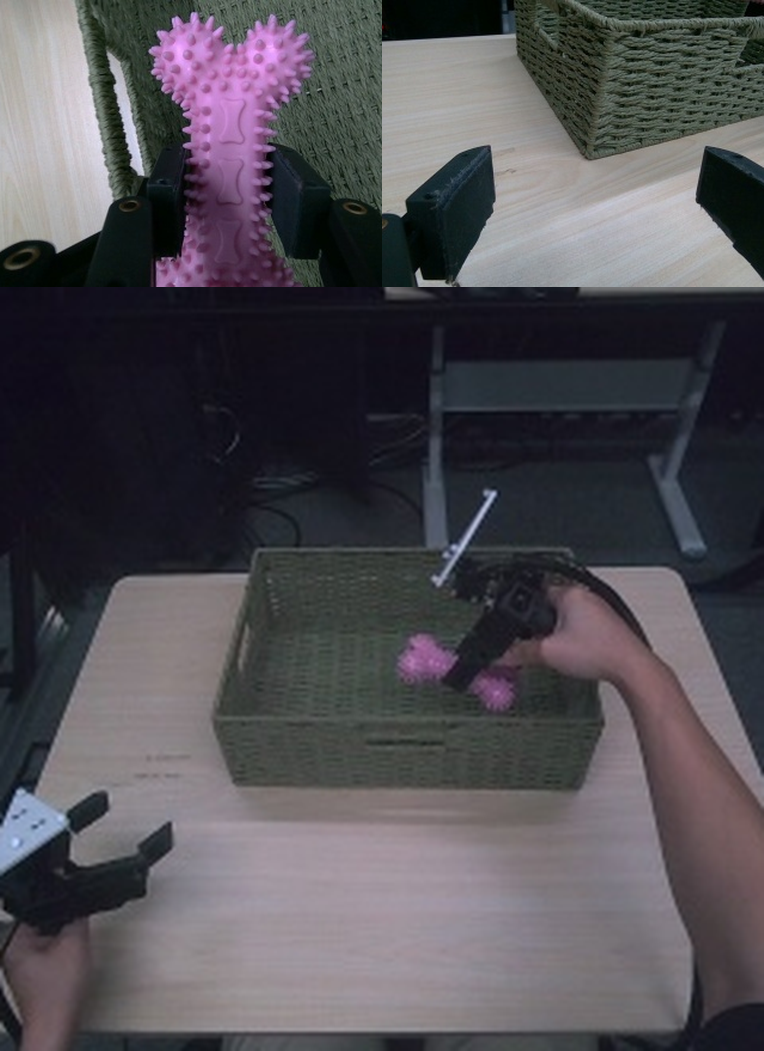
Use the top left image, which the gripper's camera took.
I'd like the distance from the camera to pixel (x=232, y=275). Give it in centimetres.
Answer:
It's 7.4 centimetres away.
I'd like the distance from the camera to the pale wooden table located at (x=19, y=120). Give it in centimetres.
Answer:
It's 28.2 centimetres away.
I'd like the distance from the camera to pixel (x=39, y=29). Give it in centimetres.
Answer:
It's 29.0 centimetres away.
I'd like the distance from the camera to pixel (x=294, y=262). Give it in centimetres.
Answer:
It's 20.4 centimetres away.
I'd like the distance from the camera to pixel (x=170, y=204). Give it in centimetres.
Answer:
It's 6.8 centimetres away.
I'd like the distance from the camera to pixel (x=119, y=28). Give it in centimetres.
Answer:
It's 18.2 centimetres away.
